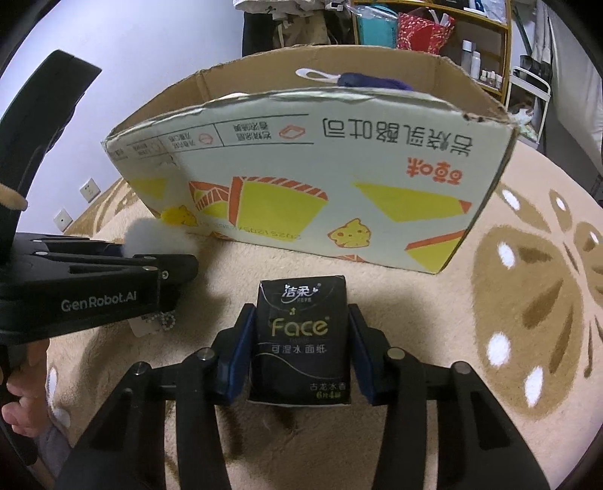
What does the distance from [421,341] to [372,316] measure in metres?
0.034

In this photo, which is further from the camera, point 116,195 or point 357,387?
point 116,195

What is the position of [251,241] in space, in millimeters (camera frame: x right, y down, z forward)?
(-36, -6, 167)

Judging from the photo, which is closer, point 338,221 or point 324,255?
point 338,221

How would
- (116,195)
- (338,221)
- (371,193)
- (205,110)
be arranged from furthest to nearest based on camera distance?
(116,195), (338,221), (371,193), (205,110)

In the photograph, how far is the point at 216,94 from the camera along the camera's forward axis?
0.202m

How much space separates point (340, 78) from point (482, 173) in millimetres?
69

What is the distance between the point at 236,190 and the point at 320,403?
0.113 m

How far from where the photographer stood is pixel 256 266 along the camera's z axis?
16.0 cm

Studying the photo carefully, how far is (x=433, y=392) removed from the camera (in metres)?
0.060

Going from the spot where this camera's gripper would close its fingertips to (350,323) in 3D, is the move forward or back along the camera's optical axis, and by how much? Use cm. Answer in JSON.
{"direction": "back", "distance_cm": 3.1}

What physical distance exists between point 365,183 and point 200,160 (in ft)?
0.268

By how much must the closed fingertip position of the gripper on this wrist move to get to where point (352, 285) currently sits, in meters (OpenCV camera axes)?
(0.031, -0.015, 0.012)

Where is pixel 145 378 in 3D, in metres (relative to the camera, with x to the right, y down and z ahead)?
(-0.053, 0.044, 0.057)

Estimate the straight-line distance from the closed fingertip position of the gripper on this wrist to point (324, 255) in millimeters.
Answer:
44

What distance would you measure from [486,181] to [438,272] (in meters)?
0.080

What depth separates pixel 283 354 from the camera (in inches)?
3.80

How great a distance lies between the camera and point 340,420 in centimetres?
9.5

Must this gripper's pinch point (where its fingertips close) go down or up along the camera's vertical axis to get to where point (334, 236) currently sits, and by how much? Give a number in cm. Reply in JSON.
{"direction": "up", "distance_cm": 4.4}

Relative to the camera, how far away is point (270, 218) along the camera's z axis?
0.136m

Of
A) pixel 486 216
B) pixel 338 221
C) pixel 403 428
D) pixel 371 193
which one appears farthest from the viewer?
pixel 486 216

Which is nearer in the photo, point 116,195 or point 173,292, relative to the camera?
point 173,292

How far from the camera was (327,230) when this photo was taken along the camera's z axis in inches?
5.12

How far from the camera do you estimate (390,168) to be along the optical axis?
0.083 m

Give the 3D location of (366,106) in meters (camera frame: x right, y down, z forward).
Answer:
(0.021, -0.047, 0.064)

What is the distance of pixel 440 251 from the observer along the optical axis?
0.116 meters

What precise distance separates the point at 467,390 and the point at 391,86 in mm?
116
